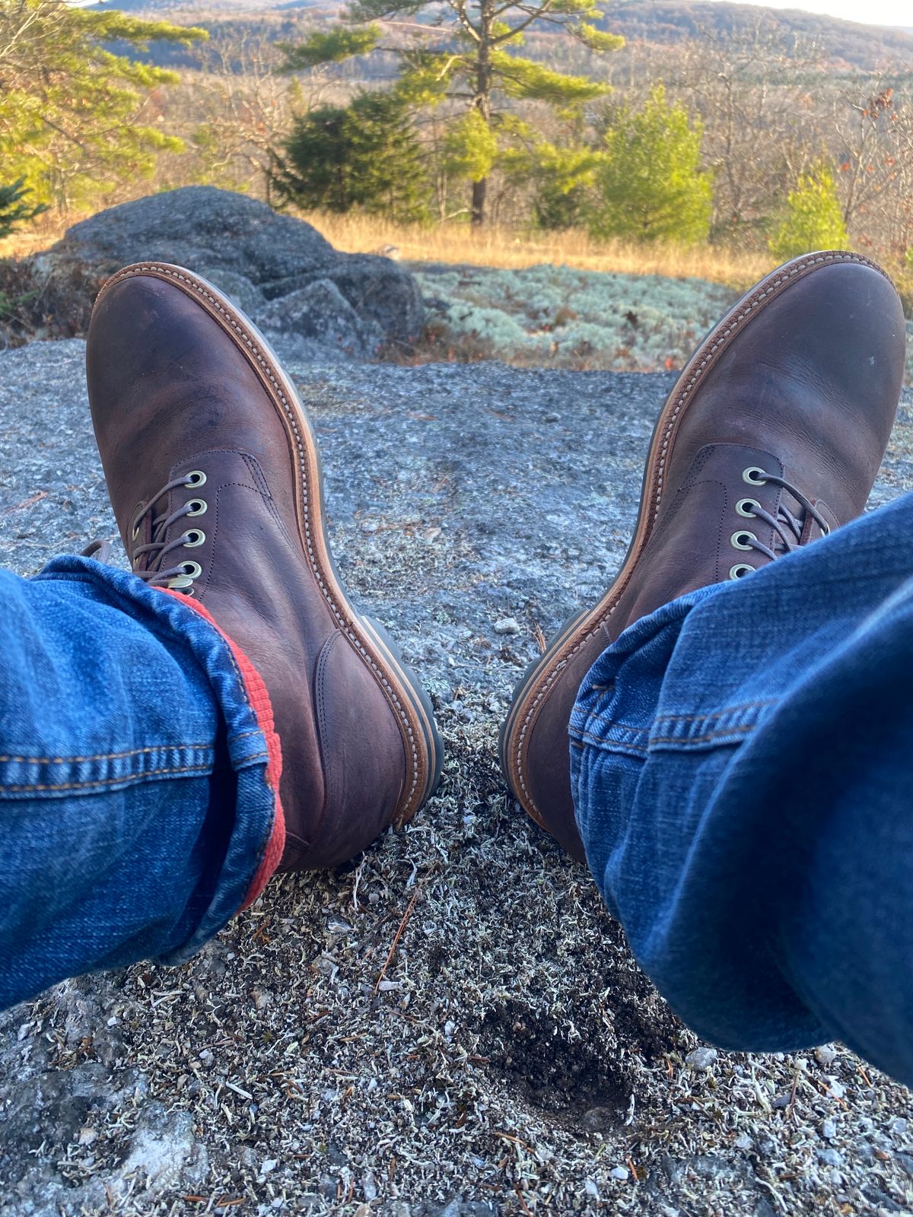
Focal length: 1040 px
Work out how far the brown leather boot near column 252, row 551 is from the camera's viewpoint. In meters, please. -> 0.496 meters
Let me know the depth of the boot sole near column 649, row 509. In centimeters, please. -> 55.5 centimeters
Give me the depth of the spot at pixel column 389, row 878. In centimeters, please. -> 46.0 centimeters
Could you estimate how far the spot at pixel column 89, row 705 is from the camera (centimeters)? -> 32.5 centimeters
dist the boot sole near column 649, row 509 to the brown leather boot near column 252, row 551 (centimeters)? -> 21.0 centimeters
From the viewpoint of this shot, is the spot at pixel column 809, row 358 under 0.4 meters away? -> no
